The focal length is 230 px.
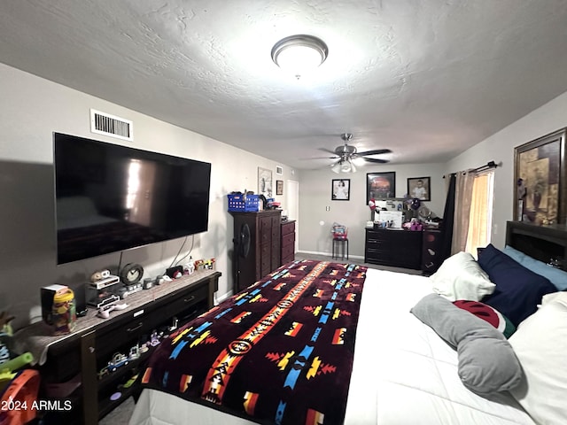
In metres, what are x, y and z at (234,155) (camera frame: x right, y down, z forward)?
(-0.80, -0.93, 3.83)

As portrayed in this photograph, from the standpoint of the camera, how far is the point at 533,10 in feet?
3.34

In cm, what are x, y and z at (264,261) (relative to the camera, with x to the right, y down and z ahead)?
(-32, 83, 396)

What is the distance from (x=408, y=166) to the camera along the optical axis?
5512 mm

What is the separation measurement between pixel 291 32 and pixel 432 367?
6.04ft

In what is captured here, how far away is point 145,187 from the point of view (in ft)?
6.73

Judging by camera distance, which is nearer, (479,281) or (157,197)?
(479,281)

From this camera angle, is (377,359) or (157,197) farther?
(157,197)

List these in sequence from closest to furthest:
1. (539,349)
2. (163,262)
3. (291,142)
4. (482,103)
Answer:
(539,349) < (482,103) < (163,262) < (291,142)

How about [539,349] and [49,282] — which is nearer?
[539,349]

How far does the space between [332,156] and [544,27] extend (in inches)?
130

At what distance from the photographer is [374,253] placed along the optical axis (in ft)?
17.6

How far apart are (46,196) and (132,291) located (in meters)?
0.97

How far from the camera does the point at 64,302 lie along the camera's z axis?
1.43 meters

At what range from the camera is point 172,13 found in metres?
1.07

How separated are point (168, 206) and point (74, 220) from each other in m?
0.79

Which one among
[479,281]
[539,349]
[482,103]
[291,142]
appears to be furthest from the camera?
[291,142]

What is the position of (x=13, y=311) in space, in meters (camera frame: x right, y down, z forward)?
(-1.79, 0.66, 1.56)

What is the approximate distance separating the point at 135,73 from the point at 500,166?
149 inches

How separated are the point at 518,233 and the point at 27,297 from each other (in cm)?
394

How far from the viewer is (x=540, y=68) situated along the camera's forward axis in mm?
1484

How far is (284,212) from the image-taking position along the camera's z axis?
5996mm

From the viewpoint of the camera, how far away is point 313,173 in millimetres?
6473
